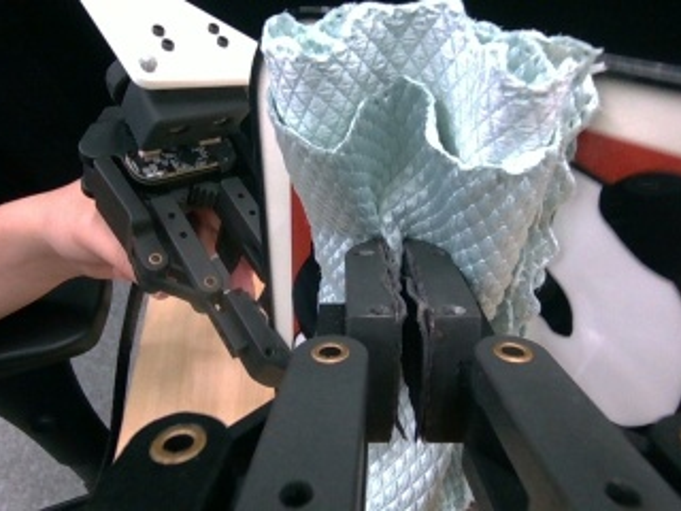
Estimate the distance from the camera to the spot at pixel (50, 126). Roughly 111.7 cm.
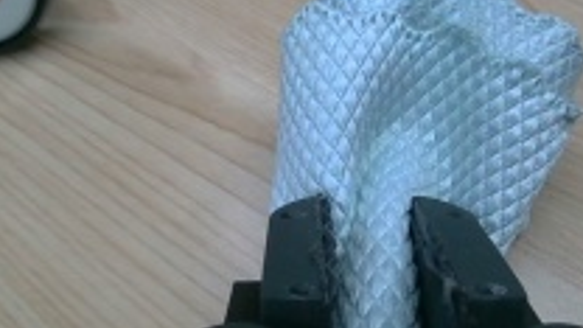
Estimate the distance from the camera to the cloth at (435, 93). Roughly 10.2 cm.
